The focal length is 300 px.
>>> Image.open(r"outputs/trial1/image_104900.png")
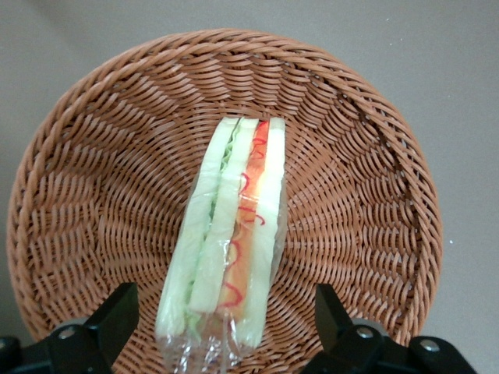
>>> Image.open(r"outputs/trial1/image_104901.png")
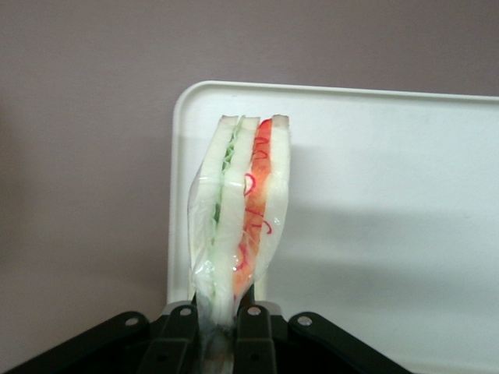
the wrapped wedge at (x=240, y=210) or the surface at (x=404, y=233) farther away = surface at (x=404, y=233)
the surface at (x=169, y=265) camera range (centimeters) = 31.5
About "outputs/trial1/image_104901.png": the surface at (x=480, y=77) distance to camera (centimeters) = 26.9
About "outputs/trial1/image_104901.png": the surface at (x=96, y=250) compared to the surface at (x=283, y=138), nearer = surface at (x=283, y=138)
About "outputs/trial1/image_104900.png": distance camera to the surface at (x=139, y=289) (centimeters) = 24.8
